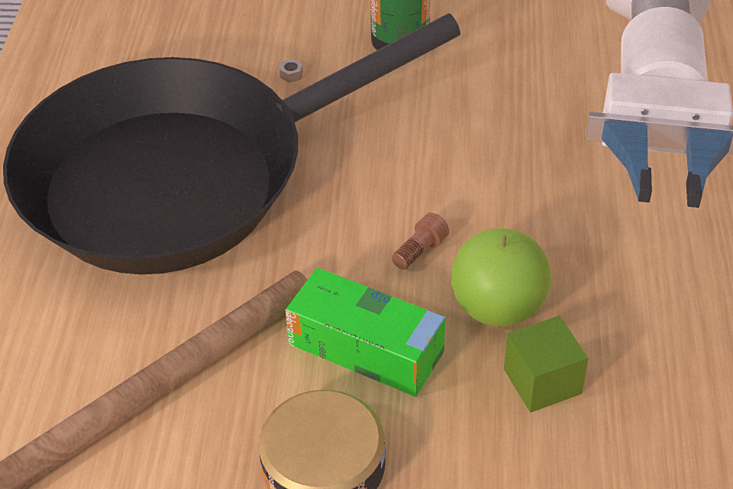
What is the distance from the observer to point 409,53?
1.079 m

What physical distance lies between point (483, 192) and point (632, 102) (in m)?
0.221

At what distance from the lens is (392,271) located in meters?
0.989

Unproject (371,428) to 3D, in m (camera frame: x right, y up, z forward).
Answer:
(0.003, -0.124, 0.847)

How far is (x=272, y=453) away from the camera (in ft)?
2.738

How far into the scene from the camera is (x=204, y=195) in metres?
1.046

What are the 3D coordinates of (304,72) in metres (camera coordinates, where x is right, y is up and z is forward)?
(-0.057, 0.158, 1.158)

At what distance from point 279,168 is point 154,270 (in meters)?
0.139

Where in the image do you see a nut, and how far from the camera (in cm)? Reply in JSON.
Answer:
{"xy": [291, 70], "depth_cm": 116.0}

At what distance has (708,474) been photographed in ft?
2.811

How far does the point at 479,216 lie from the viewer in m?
1.028

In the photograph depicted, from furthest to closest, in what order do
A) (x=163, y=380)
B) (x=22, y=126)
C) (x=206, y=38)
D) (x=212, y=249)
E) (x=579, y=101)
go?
(x=206, y=38) → (x=579, y=101) → (x=22, y=126) → (x=212, y=249) → (x=163, y=380)

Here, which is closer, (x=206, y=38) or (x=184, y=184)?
(x=184, y=184)

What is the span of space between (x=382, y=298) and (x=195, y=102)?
11.99 inches

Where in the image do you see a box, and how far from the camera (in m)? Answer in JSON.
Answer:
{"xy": [366, 331], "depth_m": 0.895}

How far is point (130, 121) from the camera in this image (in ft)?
3.645

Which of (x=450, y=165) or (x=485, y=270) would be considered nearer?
(x=485, y=270)

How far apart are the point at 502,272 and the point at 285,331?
0.172m

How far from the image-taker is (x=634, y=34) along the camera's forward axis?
0.913m
